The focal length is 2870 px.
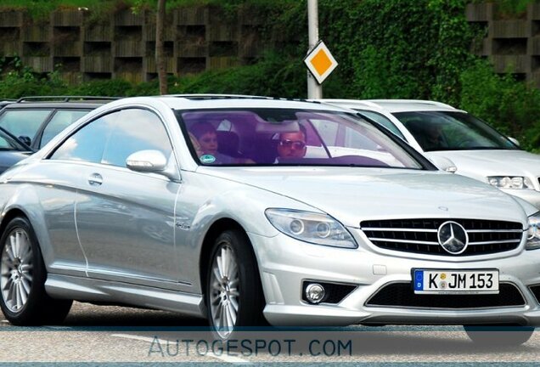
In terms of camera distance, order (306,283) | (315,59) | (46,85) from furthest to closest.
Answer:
(46,85) > (315,59) > (306,283)

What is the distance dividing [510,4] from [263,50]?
1704 cm

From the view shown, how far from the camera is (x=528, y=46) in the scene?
5806 cm

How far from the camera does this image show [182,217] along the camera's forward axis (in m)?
17.2

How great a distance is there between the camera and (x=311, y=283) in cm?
1578

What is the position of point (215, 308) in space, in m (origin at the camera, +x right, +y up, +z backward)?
(-0.32, -0.72, -16.60)

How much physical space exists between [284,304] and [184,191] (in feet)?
5.96

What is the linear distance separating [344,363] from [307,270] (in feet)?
1.95

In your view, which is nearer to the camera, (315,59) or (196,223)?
(196,223)

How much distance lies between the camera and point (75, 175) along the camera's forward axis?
19752mm

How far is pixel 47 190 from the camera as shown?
20155mm

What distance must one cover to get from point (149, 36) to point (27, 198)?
191 feet

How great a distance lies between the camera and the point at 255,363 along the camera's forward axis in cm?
1536

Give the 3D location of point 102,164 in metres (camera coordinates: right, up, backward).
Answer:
(-1.14, 0.13, -19.45)

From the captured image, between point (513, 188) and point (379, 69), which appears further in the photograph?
point (379, 69)

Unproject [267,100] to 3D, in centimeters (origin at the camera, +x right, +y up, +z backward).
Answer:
(-1, 56, -1943)

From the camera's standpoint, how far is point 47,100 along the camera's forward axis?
40980 mm

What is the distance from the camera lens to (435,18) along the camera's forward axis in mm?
62793

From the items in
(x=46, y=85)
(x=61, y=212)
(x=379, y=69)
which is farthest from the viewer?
(x=46, y=85)

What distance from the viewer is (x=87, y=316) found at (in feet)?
69.5

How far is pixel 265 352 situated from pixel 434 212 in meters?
1.23

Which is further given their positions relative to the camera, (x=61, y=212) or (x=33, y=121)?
(x=33, y=121)

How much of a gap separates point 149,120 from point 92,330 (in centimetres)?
145
